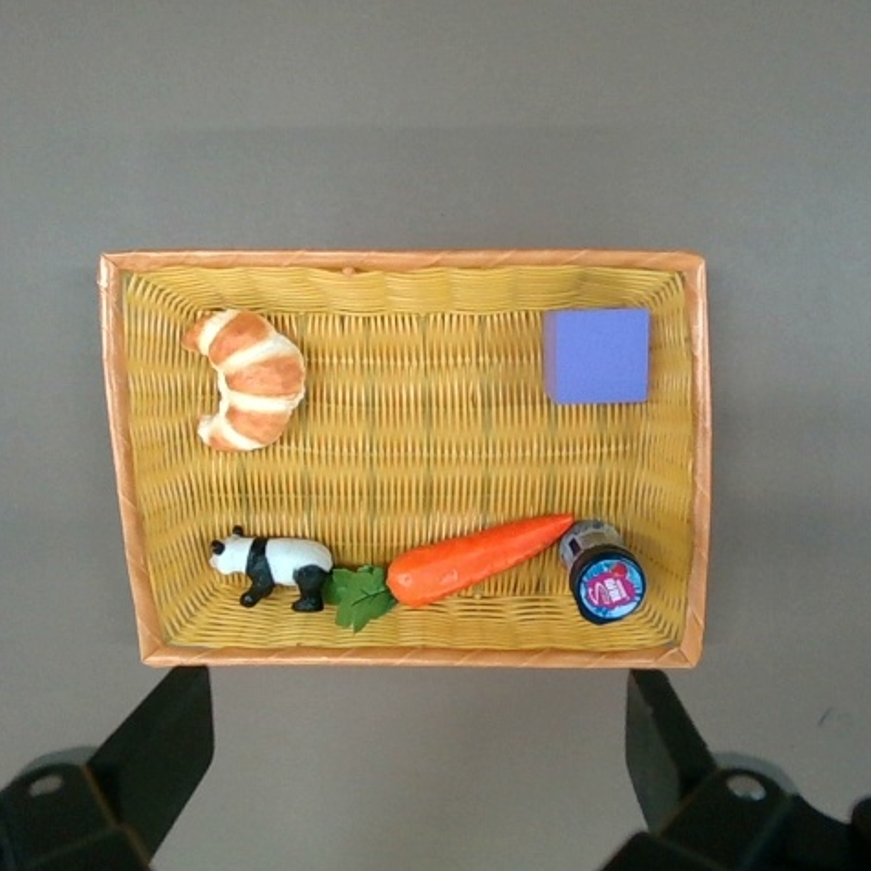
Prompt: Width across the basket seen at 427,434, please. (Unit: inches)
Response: 10.8

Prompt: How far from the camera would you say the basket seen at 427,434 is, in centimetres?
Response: 53.0

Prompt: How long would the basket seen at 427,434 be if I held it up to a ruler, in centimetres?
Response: 39.4

